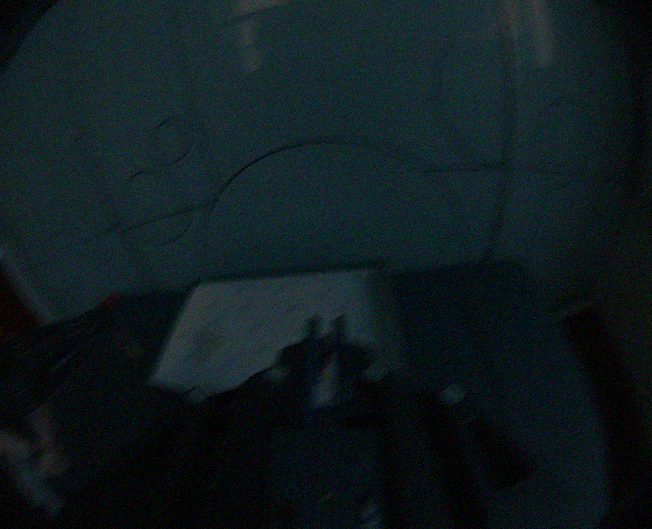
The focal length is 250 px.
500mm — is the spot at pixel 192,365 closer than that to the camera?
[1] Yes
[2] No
1
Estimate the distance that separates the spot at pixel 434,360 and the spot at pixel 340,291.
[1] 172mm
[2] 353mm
1
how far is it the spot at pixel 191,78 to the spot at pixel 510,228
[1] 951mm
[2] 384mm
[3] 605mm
3
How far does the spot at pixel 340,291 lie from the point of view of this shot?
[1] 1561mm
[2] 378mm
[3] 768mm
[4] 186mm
2
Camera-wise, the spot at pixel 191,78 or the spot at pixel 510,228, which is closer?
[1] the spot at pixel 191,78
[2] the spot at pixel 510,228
1
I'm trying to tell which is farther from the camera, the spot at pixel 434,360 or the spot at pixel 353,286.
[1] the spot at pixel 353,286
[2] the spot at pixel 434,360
1
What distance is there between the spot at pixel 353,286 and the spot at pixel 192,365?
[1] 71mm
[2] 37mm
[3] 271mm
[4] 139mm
3
